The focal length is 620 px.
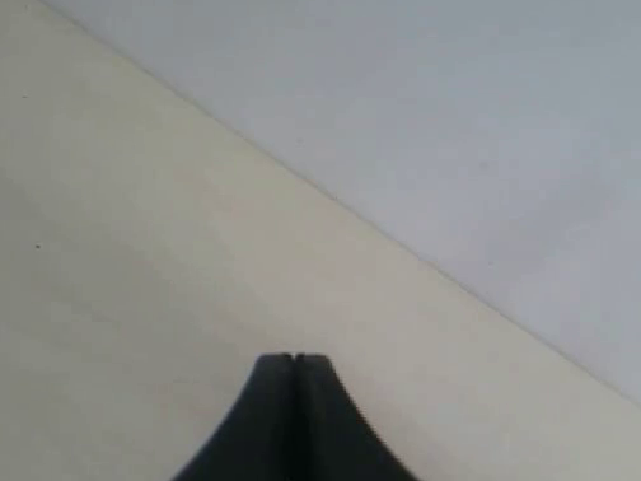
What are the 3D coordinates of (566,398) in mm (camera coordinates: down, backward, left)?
(158, -645, -245)

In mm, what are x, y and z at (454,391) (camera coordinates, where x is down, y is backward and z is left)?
(126, -534, -112)

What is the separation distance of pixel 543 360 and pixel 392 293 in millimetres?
204

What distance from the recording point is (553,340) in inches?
28.32

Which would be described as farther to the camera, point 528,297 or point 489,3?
point 528,297

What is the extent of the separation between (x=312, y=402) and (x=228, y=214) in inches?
17.55

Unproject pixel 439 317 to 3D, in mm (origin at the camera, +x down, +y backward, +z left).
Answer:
(75, -619, -116)

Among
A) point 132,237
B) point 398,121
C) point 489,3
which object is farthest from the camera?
point 398,121

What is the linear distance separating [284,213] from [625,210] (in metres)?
0.33

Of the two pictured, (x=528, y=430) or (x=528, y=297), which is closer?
(x=528, y=430)

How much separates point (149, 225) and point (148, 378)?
13.9 cm

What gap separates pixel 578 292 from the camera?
682 millimetres

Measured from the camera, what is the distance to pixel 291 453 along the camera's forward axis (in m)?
0.10

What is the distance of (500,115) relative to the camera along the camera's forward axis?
598 millimetres

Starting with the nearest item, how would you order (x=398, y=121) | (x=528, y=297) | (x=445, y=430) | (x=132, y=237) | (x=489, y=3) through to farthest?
(x=132, y=237)
(x=445, y=430)
(x=489, y=3)
(x=398, y=121)
(x=528, y=297)

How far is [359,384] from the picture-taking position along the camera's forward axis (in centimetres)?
46.3

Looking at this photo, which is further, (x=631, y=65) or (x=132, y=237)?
(x=631, y=65)

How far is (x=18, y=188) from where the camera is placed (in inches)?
15.95

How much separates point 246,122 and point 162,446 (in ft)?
1.32

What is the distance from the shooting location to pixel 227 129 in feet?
2.16

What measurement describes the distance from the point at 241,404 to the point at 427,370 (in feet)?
1.50

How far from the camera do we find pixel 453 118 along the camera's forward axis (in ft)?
2.00

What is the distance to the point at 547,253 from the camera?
0.67 metres
